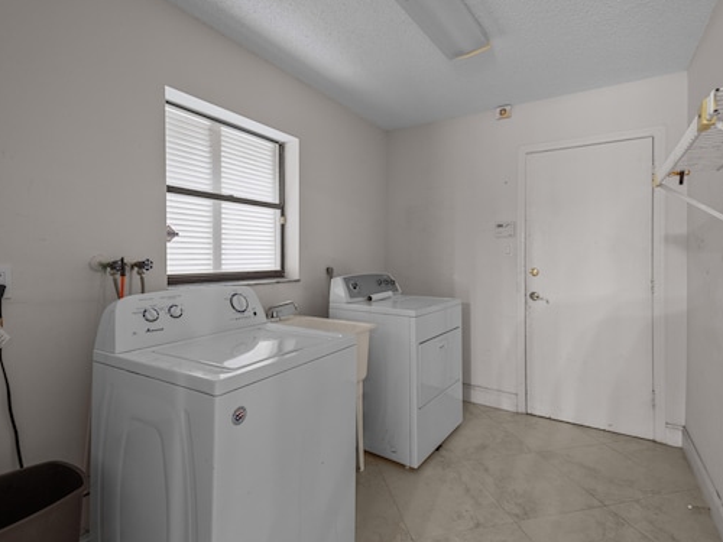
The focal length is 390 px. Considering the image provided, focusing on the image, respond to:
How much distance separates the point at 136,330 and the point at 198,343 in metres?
0.22

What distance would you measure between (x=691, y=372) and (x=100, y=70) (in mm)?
3410

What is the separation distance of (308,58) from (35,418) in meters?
2.20

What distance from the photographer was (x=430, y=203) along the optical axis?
3.35m

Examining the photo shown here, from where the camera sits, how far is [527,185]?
9.60 feet

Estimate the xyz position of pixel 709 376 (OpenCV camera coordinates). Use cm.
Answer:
(173, 52, 191)

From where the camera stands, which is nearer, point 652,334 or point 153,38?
point 153,38

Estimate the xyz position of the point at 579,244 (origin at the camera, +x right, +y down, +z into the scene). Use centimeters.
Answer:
(155, -18, 275)

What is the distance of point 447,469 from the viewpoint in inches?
89.1

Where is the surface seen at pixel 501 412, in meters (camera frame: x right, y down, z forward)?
(1.09, 1.11, 3.01)

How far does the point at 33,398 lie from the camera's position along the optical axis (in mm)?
1419

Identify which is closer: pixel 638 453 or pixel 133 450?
pixel 133 450

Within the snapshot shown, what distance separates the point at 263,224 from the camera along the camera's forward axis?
256 cm

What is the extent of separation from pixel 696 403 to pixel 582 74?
6.89 feet

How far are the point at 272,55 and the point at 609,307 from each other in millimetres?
2726

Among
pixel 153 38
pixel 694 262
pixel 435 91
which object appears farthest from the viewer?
pixel 435 91

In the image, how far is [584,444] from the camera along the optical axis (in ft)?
8.28

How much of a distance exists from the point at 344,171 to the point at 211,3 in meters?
1.41

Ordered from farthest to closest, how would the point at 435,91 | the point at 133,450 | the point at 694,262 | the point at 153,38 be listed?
the point at 435,91, the point at 694,262, the point at 153,38, the point at 133,450

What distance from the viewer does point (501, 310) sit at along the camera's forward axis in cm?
304

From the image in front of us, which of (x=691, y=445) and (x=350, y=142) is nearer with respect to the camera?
(x=691, y=445)

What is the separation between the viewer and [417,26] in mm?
1984

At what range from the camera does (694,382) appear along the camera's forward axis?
2207mm
